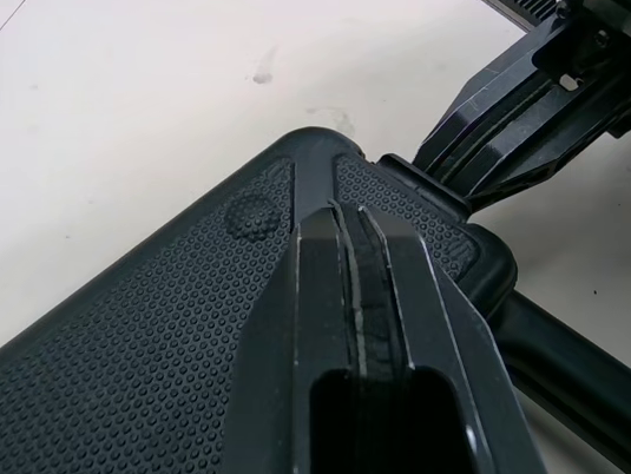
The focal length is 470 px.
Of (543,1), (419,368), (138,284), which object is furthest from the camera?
(543,1)

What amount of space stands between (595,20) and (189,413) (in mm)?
144

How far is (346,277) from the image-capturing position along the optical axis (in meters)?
0.066

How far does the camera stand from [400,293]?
63 millimetres

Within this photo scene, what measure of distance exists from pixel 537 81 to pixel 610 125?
0.96 inches

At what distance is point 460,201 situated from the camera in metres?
0.116

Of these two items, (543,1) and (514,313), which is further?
(543,1)

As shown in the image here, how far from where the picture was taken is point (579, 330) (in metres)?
0.120

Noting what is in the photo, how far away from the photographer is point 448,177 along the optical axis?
12.2 cm

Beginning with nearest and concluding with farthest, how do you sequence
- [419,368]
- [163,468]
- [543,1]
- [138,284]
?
[419,368], [163,468], [138,284], [543,1]

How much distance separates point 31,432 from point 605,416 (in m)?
0.119

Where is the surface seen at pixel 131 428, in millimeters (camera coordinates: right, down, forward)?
(-35, 36, 90)

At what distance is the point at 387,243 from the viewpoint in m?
0.070

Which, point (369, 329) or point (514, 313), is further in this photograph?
point (514, 313)

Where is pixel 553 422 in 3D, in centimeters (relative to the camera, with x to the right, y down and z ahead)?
(6.1, 4.7, 11.5)

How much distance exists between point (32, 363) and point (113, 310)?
1.8cm

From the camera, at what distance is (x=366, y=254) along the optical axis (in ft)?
0.228

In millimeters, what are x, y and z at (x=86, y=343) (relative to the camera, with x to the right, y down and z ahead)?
(-48, 23, 101)

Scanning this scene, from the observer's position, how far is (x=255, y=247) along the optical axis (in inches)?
4.33

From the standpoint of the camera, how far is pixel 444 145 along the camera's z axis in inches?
4.85

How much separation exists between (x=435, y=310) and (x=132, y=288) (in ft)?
0.241

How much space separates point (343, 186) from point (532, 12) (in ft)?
0.303
